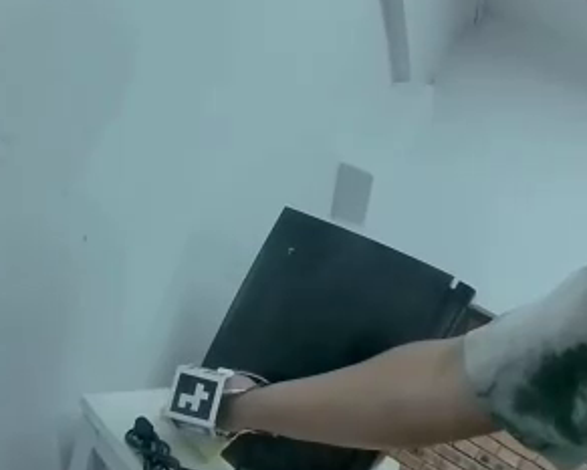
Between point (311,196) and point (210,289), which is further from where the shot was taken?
It would be point (311,196).
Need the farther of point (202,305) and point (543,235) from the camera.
I'd go with point (543,235).
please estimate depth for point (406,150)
Somewhere near 54.2 inches.
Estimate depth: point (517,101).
It's 51.2 inches away.
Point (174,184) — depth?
26.4 inches, roughly.
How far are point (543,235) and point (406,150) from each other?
About 27.1 inches.
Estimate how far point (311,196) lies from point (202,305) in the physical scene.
About 22.0 inches, straight-line.
